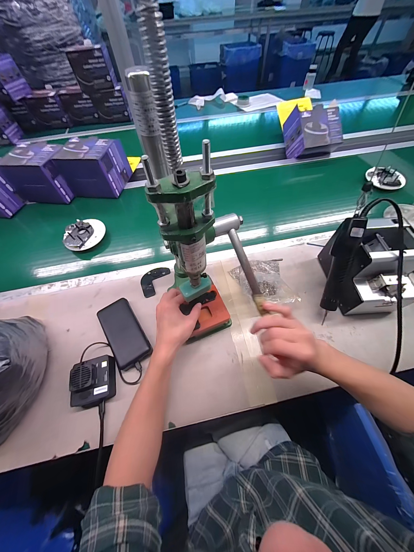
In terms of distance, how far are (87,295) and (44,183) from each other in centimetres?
47.4

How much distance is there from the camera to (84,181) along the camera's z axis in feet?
2.322

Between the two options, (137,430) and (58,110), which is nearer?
(137,430)

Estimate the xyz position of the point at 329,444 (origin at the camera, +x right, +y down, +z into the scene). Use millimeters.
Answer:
(382, 525, 604)

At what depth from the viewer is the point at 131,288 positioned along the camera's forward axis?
51.6 cm

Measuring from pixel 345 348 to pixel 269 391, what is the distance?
197 mm

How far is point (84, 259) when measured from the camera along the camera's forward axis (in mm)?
616

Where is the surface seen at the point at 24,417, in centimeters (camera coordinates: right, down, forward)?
(-35.3, 27.5, 37.5)

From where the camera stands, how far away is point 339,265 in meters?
0.405

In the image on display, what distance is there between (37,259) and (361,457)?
1.300 meters

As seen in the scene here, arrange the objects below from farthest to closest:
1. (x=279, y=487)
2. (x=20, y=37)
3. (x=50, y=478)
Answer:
(x=20, y=37) > (x=50, y=478) > (x=279, y=487)

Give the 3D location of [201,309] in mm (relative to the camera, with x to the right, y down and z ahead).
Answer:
(-13, 75, 429)

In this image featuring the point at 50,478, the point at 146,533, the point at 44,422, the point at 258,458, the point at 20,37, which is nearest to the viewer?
the point at 146,533

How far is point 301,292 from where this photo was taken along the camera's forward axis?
0.503 meters

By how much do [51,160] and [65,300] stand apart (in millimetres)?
479

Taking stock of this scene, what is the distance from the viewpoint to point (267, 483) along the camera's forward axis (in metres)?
0.324

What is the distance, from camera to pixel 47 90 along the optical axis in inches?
40.16

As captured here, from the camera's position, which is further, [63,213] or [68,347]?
[63,213]

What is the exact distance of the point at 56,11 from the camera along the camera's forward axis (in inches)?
51.63

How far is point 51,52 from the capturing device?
1460 mm

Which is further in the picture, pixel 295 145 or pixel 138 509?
pixel 295 145

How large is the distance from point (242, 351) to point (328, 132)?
926 mm

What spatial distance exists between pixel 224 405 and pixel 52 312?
46.7 centimetres
